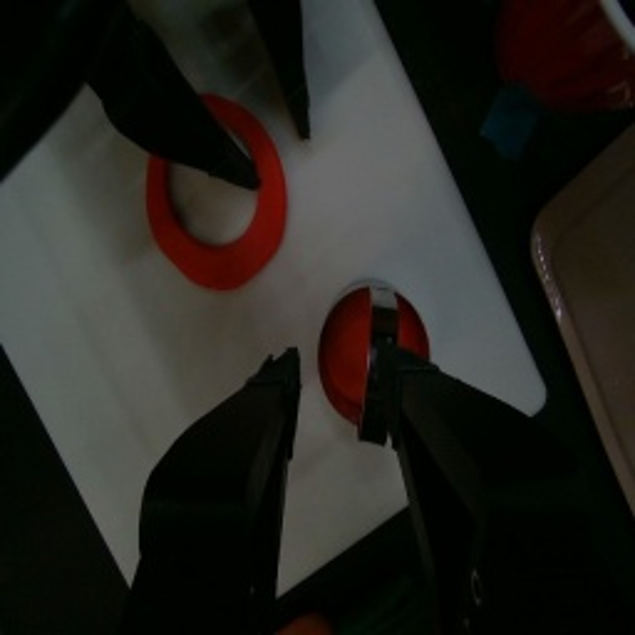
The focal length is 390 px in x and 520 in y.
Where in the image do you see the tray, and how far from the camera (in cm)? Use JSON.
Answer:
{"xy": [599, 249], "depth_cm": 21.6}

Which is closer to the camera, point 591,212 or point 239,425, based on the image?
point 239,425

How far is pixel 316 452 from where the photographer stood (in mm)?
238

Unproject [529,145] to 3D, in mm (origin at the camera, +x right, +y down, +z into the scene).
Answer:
(118, -72, 214)

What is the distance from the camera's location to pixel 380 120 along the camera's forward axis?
216 millimetres

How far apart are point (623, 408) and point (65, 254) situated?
1.114ft

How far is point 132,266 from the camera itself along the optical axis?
0.233 metres

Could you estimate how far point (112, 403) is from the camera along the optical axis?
0.243m

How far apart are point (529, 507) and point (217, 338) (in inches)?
7.59

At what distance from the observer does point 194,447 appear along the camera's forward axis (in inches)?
3.23

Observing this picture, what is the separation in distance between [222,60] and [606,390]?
263mm

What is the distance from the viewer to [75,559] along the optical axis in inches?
10.10

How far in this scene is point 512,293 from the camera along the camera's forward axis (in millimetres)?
223

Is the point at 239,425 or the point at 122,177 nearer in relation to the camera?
the point at 239,425

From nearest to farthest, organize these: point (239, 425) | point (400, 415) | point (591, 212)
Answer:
point (239, 425)
point (400, 415)
point (591, 212)

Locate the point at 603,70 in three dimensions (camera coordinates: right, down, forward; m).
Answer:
(0.103, -0.066, 0.138)

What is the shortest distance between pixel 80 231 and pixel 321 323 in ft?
0.496

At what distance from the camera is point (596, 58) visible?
137 millimetres
